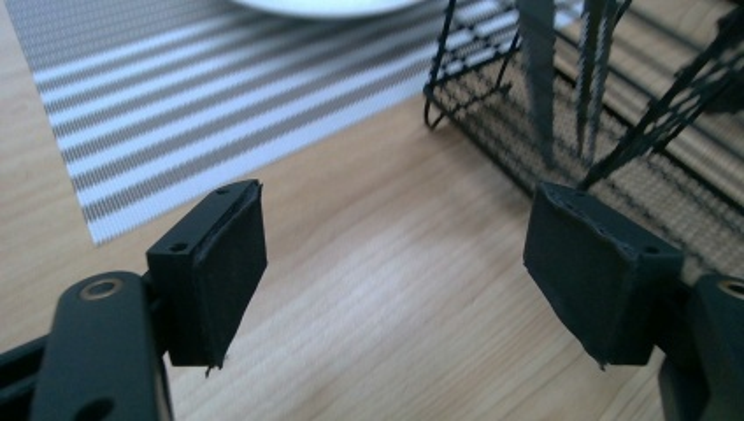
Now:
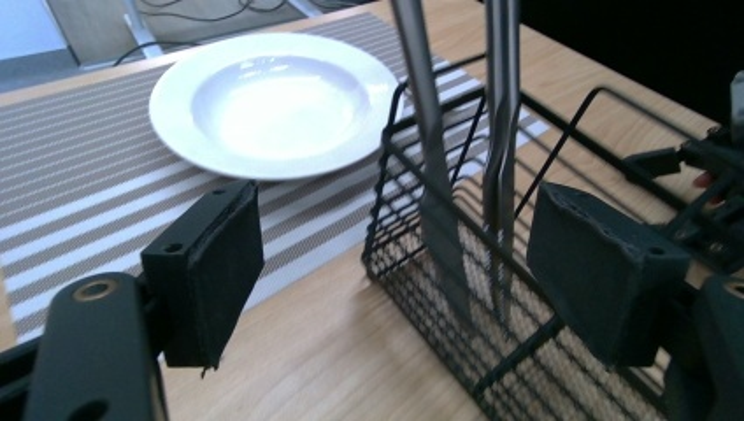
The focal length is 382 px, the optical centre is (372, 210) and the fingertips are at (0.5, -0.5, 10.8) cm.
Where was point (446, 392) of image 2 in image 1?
[515, 231]
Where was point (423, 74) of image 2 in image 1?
out of view
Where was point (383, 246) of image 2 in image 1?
[446, 90]
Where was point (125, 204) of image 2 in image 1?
[160, 53]
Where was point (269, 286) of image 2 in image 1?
[316, 133]
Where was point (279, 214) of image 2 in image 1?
[326, 67]
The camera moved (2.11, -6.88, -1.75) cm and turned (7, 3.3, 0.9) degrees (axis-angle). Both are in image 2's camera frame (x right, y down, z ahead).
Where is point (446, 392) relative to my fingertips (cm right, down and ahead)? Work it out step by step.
In image 1: (515, 231)
Lens distortion: small
With the camera's turn undone = (515, 231) rotated by (-7, -3.3, -0.9) degrees = (493, 275)
Disparity in y = 275 - 392 = -117 px
Pixels from centre = 275 - 210 = 65 px
Depth = (focal length · move down - pixels from centre · move ahead) / disparity = (382 · (-6.88) - 65 · (-1.75)) / (-117) = (-2628.16 - (-113.75)) / (-117) = -2514.41 / (-117) = 21.5 cm
Right of the camera = (x - centre x) · depth / focal length = (446 - 372) · 21.5 / 382 = 4.2 cm
Down from the camera = (y - centre y) · depth / focal length = (392 - 210) · 21.5 / 382 = 10.2 cm
From the fingertips = (right, down, depth) - fingertips = (4.2, 10.2, 21.5) - (0.5, -0.5, 10.8) = (3.7, 10.7, 10.7) cm
Between the fingers? no
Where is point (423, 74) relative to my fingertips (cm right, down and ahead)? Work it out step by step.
In image 1: out of view, so can't triangulate
Estimated depth ≈ 15.1 cm
Right of the camera = (x - centre x) · depth / focal length = (423 - 372) · 15.1 / 382 = 2.0 cm
Down from the camera = (y - centre y) · depth / focal length = (74 - 210) · 15.1 / 382 = -5.4 cm
From the fingertips = (right, down, depth) - fingertips = (2.0, -5.4, 15.1) - (0.5, -0.5, 10.8) = (1.5, -4.9, 4.3) cm
Between the fingers? no
